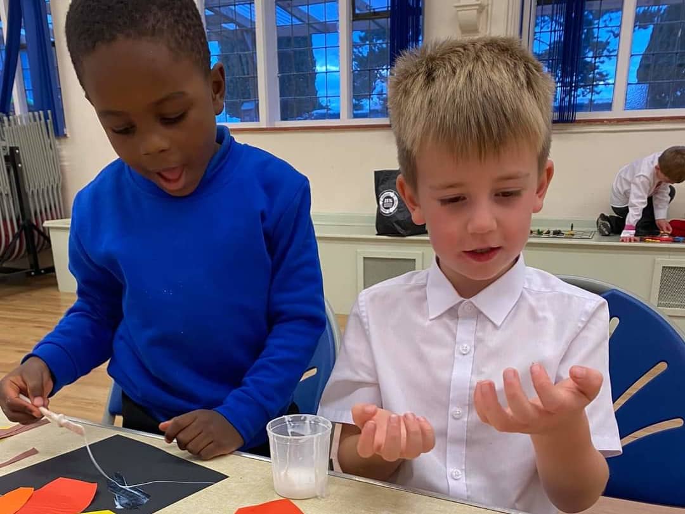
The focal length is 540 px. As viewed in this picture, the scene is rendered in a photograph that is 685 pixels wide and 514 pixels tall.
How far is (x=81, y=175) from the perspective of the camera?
15.2 feet

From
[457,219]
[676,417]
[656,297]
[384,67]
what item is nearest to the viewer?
[457,219]

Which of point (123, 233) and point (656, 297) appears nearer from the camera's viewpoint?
point (123, 233)

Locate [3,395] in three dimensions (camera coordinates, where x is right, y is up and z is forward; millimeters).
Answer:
(-481, -197, 767)

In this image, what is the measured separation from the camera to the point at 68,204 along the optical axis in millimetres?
4770

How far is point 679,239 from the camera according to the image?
295 cm

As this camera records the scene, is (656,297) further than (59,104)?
No

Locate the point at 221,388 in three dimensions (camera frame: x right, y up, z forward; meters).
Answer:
(-0.19, -0.21, 0.87)

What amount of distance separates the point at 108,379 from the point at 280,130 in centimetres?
235

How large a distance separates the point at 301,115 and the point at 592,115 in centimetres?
206

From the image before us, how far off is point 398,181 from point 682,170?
2886 millimetres

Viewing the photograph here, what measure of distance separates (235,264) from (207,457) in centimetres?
28

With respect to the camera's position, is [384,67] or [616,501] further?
[384,67]

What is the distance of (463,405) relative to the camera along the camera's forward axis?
2.38 ft

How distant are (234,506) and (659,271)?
2.86m

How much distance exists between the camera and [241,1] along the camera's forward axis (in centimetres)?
413

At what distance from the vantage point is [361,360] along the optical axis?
0.79 meters

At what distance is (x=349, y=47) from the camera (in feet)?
12.7

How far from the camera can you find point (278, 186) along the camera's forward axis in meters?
0.84

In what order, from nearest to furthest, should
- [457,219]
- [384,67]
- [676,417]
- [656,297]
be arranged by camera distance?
[457,219]
[676,417]
[656,297]
[384,67]

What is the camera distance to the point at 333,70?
158 inches

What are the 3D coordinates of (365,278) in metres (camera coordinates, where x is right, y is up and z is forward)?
(0.14, -0.13, 3.35)

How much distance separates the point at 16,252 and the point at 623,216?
4.34m
